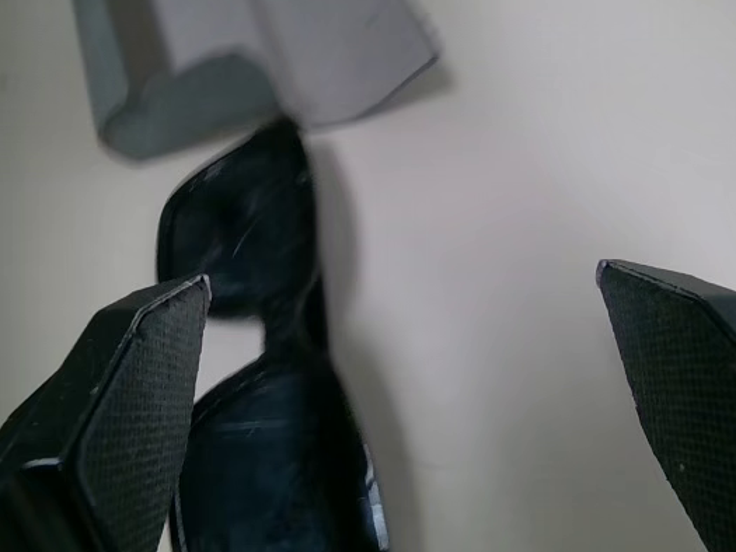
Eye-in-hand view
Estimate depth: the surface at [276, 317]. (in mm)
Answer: about 146 millimeters
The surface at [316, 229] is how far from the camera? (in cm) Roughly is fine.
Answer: about 16 centimeters
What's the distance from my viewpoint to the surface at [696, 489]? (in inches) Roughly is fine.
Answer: about 3 inches
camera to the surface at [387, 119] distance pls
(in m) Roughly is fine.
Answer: about 0.19 meters
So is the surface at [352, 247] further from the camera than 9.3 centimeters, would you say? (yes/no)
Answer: yes
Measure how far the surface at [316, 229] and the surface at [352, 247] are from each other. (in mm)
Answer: about 21 millimeters
